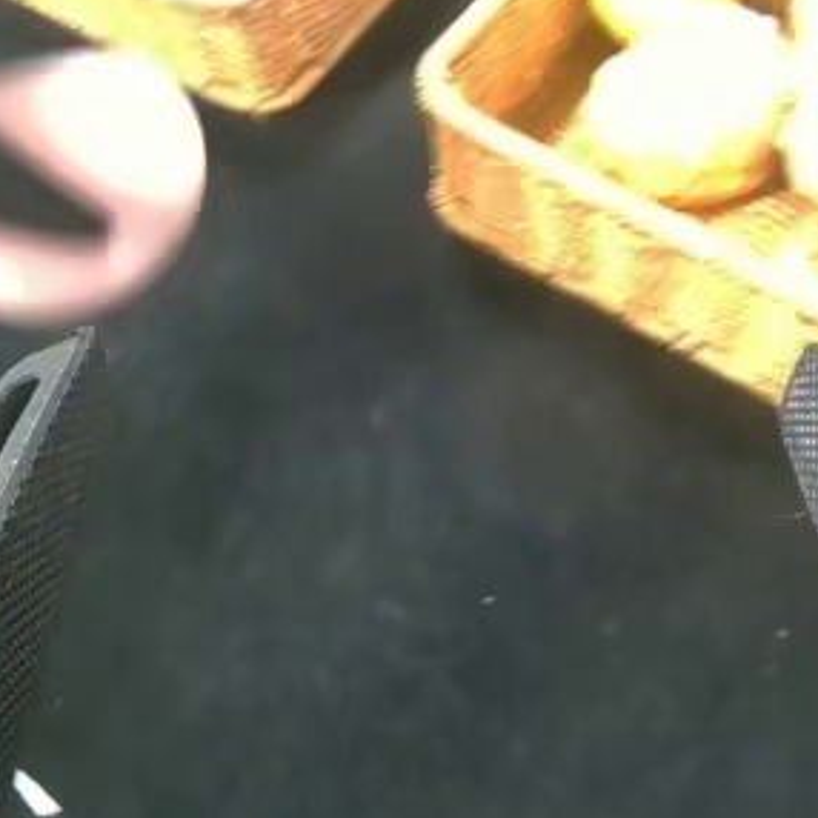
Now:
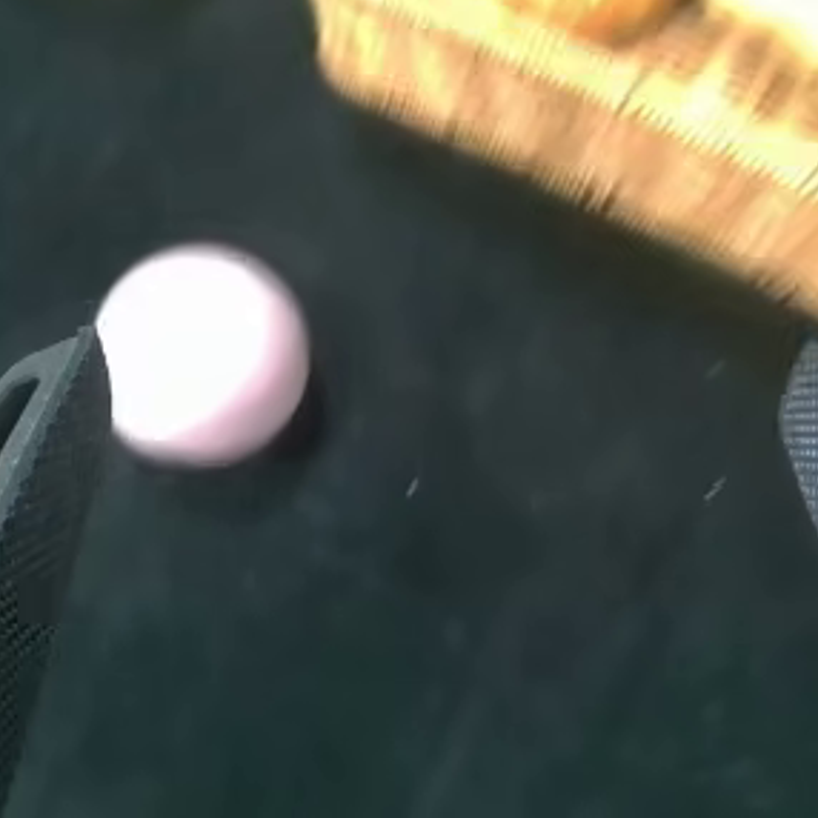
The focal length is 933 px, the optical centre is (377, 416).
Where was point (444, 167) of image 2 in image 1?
[542, 306]
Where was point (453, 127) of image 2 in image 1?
[554, 271]
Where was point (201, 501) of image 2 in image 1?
[286, 595]
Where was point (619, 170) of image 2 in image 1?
[708, 318]
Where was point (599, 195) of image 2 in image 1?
[687, 340]
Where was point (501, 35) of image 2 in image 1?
[603, 192]
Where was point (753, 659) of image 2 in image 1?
[817, 806]
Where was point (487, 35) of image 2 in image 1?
[590, 190]
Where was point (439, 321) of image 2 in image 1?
[525, 449]
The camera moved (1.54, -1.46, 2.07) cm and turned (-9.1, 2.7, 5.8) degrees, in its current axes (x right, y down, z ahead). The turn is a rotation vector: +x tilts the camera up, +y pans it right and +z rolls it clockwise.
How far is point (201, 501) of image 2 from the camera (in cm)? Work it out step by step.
Same point in image 1: (286, 595)
Lens distortion: small
With the camera's turn undone = (286, 595) rotated by (9.1, -2.7, -5.8) degrees = (254, 456)
Parallax in x = 254 - 201 = 53 px
Pixels from centre = 254 - 377 = -123 px
Depth = (focal length * move right - pixels from centre * move ahead) / parallax = (933 * 1.54 - (-123) * 2.07) / 53 = (1436.82 - (-254.61)) / 53 = 1691.43 / 53 = 31.9 cm
